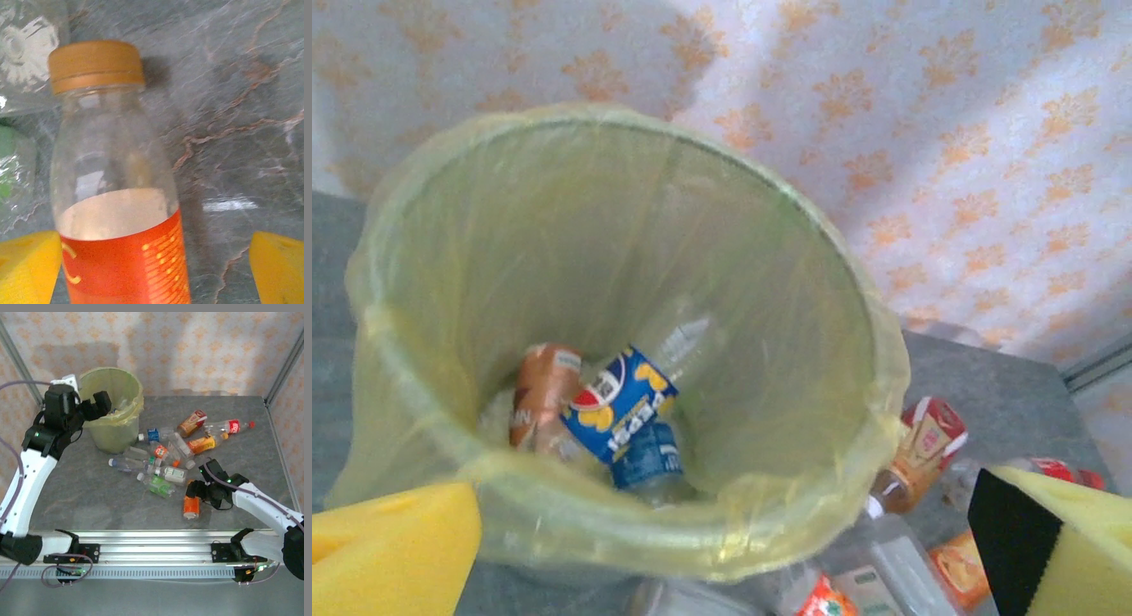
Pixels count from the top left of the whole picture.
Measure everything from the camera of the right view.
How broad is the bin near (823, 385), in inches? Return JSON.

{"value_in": 9.9}

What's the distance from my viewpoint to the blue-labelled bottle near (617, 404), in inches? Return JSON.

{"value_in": 14.5}

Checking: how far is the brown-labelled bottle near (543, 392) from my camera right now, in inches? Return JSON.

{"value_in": 16.7}

